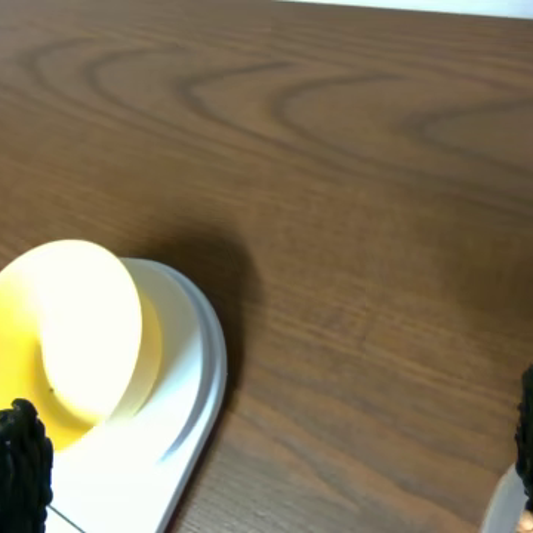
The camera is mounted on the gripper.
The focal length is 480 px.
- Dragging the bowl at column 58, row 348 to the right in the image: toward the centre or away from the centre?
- Toward the centre
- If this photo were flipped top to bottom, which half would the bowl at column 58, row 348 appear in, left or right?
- Left
